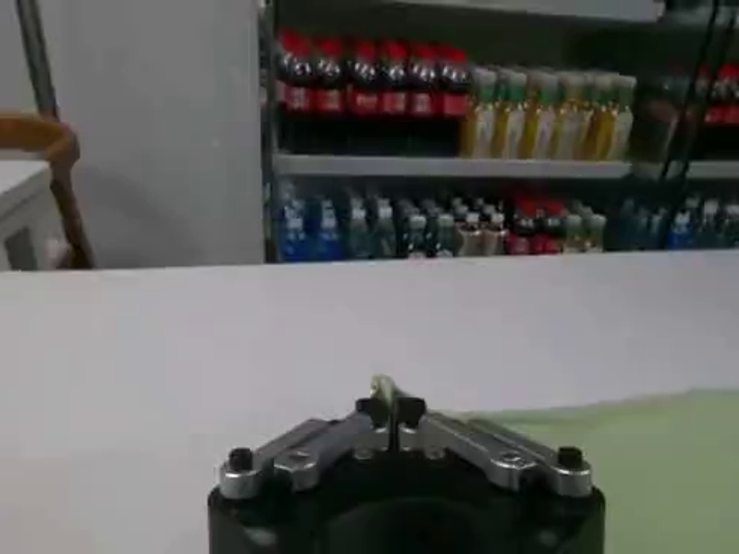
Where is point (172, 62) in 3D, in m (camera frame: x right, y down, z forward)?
(-0.591, -0.642, 1.477)

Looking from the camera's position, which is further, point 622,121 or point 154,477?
point 622,121

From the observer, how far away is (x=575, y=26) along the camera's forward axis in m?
1.447

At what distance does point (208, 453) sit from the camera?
22.8 centimetres

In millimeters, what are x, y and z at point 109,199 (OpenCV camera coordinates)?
(-862, -256, 1623)

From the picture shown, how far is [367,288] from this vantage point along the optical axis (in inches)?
15.46

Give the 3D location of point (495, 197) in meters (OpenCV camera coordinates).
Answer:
(0.356, -0.222, 1.411)

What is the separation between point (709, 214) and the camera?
1403mm

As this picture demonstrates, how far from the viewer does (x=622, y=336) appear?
34.9 centimetres

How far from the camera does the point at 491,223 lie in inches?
50.06

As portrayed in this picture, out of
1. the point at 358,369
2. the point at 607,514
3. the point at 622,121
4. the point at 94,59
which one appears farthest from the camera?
the point at 94,59

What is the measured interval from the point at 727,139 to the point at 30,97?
1984mm

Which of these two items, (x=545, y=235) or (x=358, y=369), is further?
(x=545, y=235)

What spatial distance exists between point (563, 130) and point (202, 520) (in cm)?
123.9

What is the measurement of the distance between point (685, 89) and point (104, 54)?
5.055 feet

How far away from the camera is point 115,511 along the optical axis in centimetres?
19.7

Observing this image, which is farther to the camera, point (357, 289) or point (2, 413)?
point (357, 289)

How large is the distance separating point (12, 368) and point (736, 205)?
1821 millimetres

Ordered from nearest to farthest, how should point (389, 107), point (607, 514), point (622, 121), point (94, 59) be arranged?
point (607, 514) → point (389, 107) → point (622, 121) → point (94, 59)

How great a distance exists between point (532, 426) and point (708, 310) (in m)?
0.230

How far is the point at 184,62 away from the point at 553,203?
45.01 inches

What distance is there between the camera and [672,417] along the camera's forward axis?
0.271m

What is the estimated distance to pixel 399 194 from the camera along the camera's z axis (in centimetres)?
139.5
